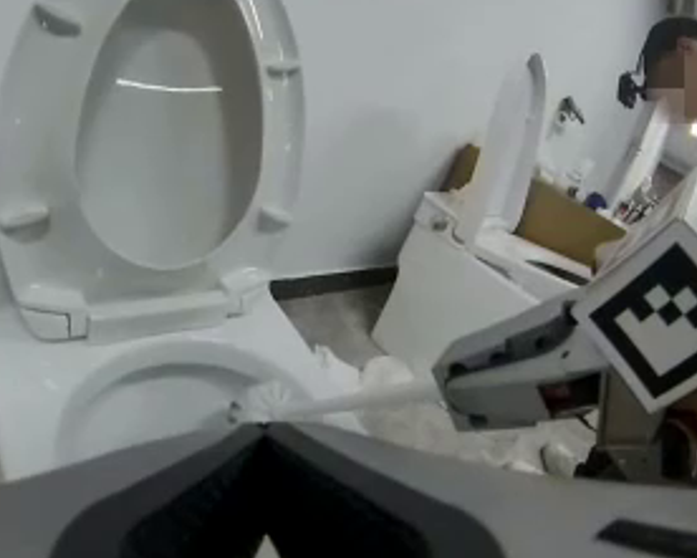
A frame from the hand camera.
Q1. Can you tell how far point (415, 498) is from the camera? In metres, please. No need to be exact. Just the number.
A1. 0.07

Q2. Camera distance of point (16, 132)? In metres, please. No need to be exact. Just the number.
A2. 0.22

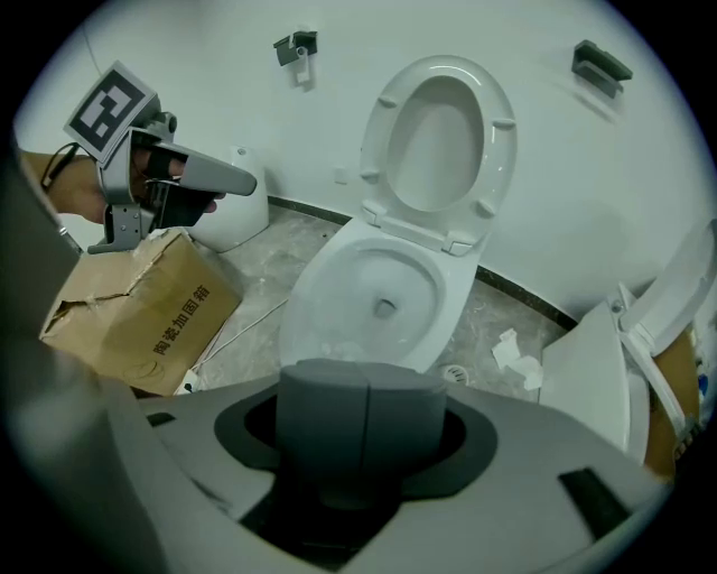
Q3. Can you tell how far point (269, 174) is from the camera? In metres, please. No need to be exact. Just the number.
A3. 1.07

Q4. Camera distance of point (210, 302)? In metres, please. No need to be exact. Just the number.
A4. 0.60

